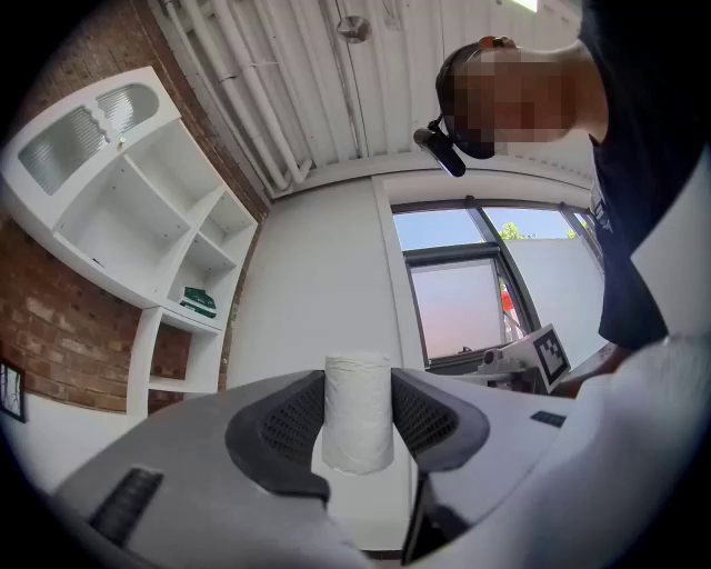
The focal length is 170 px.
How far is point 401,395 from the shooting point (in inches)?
3.53

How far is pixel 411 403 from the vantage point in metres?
0.079

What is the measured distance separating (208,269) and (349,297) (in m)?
0.814

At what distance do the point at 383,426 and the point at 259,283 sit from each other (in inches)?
50.52

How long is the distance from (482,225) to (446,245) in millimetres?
458

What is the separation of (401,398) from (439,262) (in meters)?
1.406

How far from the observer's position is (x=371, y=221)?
119.5 centimetres

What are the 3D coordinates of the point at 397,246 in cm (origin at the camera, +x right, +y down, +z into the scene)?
(25.6, -24.0, 103.1)

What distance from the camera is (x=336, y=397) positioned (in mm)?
93

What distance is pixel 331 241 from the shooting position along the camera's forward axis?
117.5 cm

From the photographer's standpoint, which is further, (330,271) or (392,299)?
(330,271)

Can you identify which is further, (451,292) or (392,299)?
(451,292)

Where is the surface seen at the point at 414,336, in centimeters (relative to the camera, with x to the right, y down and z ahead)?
(27.7, 24.9, 75.6)

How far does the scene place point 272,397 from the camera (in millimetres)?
62

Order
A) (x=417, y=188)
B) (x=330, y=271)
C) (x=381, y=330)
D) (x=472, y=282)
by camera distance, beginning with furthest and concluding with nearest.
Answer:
(x=417, y=188) → (x=472, y=282) → (x=330, y=271) → (x=381, y=330)

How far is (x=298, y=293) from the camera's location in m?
1.020

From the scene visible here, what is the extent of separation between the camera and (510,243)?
133.4 cm

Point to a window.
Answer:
[462, 282]

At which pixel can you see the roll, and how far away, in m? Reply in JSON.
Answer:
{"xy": [358, 415], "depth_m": 0.086}
